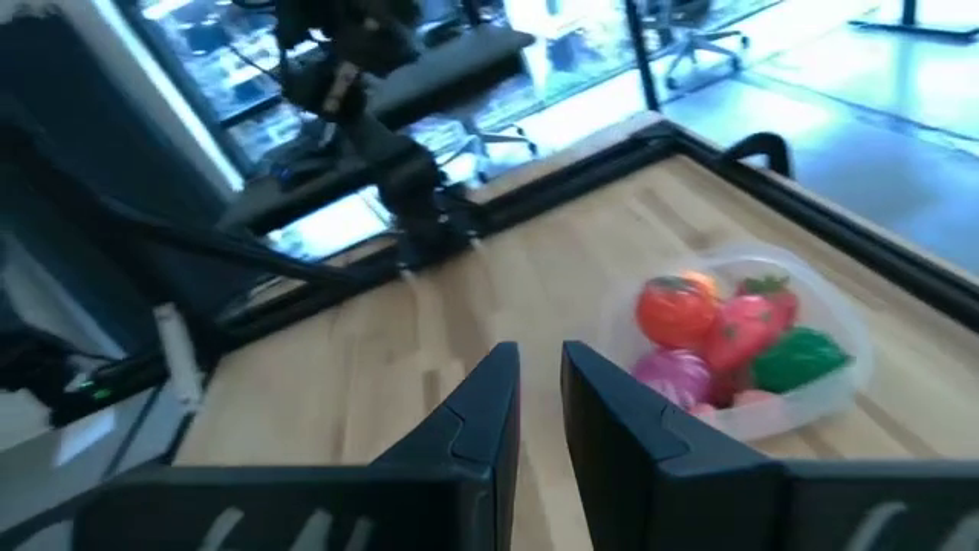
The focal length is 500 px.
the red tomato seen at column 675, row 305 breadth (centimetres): 5.4
